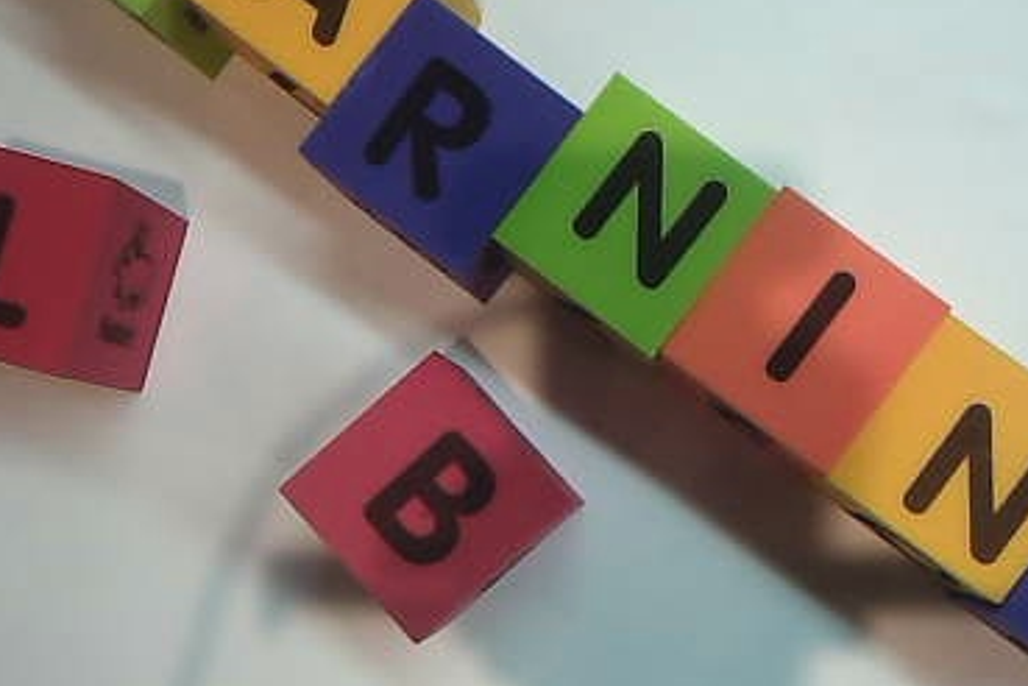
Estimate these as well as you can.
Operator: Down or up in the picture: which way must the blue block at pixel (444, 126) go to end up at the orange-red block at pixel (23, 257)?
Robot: down
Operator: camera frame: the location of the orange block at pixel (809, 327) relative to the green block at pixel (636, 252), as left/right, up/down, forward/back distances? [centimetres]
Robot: 4.1 cm right / 1.8 cm down / 0.2 cm back
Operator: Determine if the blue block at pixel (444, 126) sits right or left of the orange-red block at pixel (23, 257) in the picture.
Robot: right
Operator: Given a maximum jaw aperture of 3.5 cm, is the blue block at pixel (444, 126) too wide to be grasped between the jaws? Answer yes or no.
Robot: yes
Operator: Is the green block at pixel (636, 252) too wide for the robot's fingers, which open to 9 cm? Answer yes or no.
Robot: no
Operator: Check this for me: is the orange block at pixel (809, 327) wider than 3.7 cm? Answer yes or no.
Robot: yes
